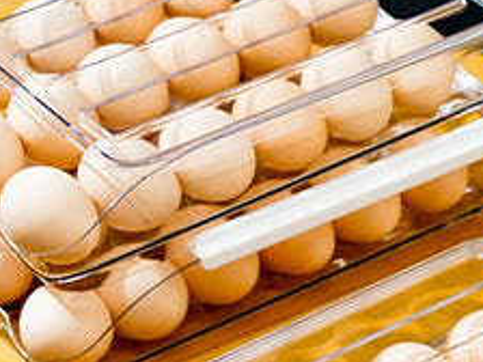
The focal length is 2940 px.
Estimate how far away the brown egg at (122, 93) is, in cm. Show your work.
Edge pixels: (99, 46), (148, 122)
True size ~ 4.4 cm
Size in the image = sqrt((148 - 99)**2 + (122 - 46)**2) = 90 px
Depth = focal length * true size / size in the image = 2940 * 4.4 / 90 = 143.7 cm
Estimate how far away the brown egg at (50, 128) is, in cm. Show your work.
Edge pixels: (46, 75), (46, 165)
True size ~ 4.4 cm
Size in the image = 165 - 75 = 90 px
Depth = focal length * true size / size in the image = 2940 * 4.4 / 90 = 143.7 cm
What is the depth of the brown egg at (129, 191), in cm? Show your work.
Edge pixels: (79, 184), (179, 184)
True size ~ 4.8 cm
Size in the image = 179 - 79 = 100 px
Depth = focal length * true size / size in the image = 2940 * 4.8 / 100 = 141.1 cm
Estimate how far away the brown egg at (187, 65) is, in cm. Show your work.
Edge pixels: (172, 18), (216, 94)
True size ~ 4.4 cm
Size in the image = sqrt((216 - 172)**2 + (94 - 18)**2) = 88 px
Depth = focal length * true size / size in the image = 2940 * 4.4 / 88 = 147.0 cm
